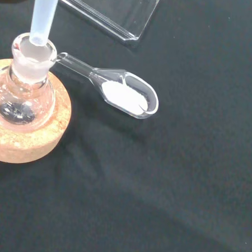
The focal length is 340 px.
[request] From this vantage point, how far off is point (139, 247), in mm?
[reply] 277mm
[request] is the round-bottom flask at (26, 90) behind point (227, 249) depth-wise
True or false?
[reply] false
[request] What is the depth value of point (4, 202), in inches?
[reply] 9.8in
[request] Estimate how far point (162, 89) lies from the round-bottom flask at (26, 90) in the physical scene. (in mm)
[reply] 175mm
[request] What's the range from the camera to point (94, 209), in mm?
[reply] 276mm
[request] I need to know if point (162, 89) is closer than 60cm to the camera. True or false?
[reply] true
